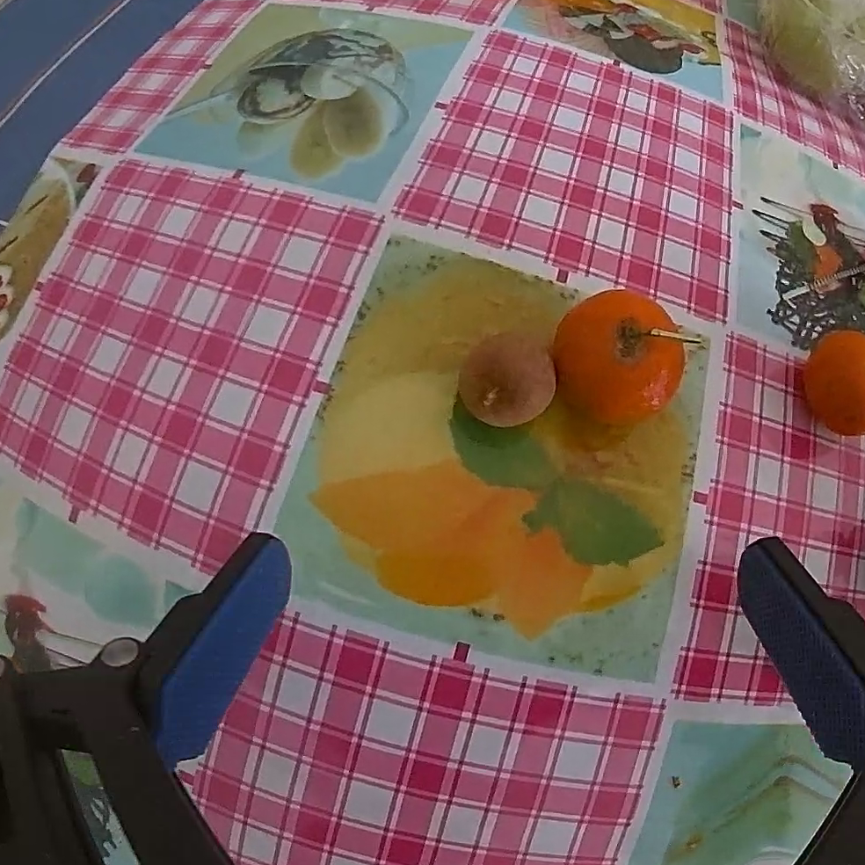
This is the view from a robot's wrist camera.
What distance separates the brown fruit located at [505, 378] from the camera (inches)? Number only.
5.5
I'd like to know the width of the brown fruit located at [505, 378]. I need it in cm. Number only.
2.6
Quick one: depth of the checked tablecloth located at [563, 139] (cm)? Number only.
20.2
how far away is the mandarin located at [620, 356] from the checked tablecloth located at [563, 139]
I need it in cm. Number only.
11.2
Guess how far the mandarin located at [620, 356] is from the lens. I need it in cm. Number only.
13.6
